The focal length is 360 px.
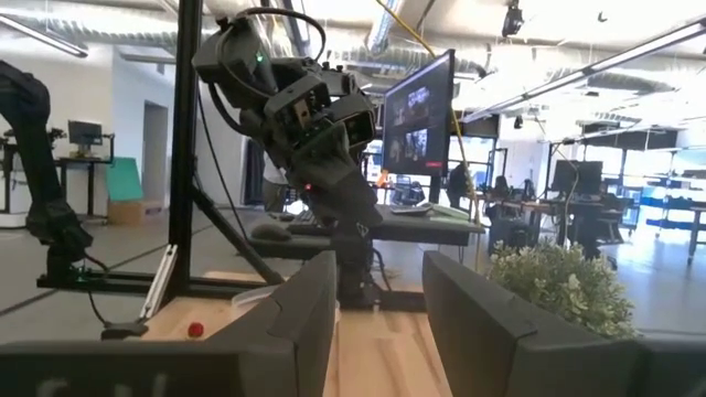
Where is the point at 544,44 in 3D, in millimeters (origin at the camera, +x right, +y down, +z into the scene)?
(2519, -2029, 4568)

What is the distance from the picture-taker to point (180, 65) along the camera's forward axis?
2.301 ft

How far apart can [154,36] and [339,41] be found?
92.02 inches

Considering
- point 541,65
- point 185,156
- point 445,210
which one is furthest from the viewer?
point 541,65

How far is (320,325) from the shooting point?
0.076 meters

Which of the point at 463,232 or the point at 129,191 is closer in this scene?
the point at 463,232

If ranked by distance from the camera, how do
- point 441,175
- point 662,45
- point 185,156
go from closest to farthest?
point 185,156 < point 441,175 < point 662,45

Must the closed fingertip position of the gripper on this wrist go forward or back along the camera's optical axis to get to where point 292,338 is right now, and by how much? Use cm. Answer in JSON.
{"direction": "back", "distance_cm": 5.1}

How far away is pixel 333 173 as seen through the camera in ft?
1.055

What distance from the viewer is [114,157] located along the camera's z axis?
4.990 metres

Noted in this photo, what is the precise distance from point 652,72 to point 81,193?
7.694 meters

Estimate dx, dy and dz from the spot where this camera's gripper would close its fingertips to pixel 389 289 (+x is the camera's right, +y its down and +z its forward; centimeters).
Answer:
(8.1, 18.1, 70.0)

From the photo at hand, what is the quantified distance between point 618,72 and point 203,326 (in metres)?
5.702

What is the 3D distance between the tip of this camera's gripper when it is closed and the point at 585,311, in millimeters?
366

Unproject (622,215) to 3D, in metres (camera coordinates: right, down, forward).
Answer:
(3.725, 0.192, 4.811)

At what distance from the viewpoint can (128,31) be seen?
14.504 ft

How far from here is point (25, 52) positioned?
4574mm

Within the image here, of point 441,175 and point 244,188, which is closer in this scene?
point 441,175

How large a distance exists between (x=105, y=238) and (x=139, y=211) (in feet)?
2.752

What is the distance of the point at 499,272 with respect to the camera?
1.470 ft

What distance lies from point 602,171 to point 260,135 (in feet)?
18.987

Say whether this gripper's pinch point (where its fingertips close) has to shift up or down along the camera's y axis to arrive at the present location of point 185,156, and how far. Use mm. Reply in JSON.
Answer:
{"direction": "up", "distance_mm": 111}

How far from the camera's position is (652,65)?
445.1 centimetres

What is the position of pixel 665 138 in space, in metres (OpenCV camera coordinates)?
(4.336, -0.866, 4.835)

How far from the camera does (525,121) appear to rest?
521.7 cm

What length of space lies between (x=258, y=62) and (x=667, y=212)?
628.6 centimetres

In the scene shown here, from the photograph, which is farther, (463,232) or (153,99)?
(153,99)
